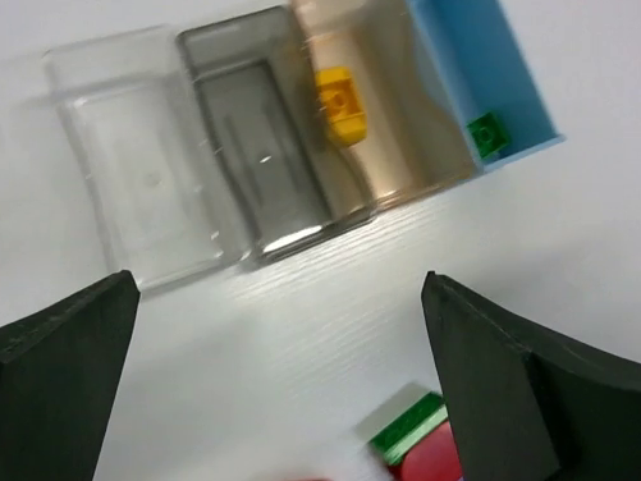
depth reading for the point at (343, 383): 37.9cm
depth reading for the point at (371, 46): 40.3cm
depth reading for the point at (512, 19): 46.0cm
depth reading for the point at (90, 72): 35.7cm
